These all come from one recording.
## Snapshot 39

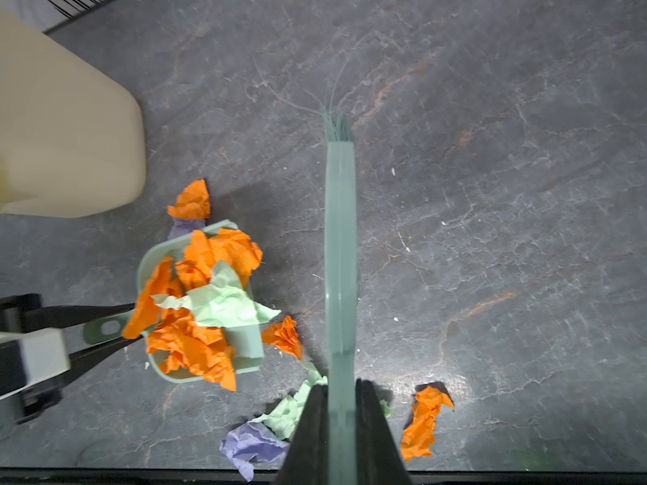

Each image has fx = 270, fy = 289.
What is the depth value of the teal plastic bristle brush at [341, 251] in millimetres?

79

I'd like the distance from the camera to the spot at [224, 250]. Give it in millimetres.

284

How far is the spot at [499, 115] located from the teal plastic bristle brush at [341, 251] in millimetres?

315

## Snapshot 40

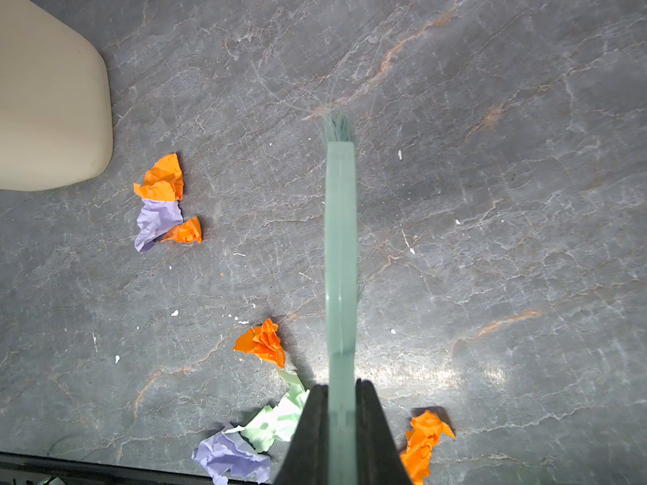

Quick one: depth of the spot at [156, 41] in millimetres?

359

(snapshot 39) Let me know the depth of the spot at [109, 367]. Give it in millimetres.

445

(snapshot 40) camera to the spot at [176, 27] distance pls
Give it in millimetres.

349

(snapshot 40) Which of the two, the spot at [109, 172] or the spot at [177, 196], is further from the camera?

spot at [109, 172]

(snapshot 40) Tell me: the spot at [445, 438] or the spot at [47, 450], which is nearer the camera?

spot at [445, 438]

